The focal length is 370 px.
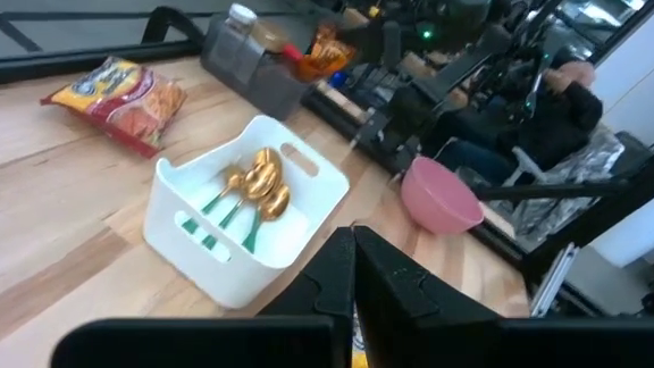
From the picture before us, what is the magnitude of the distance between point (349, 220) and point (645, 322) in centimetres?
49.8

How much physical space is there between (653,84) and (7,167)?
5056mm

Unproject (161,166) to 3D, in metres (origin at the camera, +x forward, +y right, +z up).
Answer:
(0.302, -0.137, 0.015)

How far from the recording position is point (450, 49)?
0.539m

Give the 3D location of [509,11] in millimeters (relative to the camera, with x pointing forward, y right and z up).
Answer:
(505, 252, 238)

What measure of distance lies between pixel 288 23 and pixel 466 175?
3.070 m

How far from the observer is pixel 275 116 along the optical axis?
622mm

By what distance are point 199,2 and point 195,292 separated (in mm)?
3651

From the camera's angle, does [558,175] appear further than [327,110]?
Yes

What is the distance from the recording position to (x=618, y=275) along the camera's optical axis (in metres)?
3.956

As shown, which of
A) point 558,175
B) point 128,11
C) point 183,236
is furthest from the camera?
point 128,11

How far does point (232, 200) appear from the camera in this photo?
1.380 feet

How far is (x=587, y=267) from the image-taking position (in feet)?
11.975

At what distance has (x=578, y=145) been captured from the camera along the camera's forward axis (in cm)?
194.9

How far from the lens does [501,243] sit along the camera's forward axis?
0.731 meters

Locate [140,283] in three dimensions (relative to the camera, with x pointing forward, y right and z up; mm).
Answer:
(303, -156, -83)

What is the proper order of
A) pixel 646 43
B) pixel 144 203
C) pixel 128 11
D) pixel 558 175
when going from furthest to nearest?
pixel 646 43 > pixel 128 11 > pixel 558 175 > pixel 144 203

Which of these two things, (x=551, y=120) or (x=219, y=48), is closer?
(x=219, y=48)

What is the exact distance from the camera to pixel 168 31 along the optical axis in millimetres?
635

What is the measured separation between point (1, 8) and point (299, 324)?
8.519ft

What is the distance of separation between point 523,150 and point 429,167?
1.698 m

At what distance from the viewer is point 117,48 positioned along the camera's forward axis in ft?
1.637

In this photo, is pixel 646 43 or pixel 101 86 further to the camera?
pixel 646 43
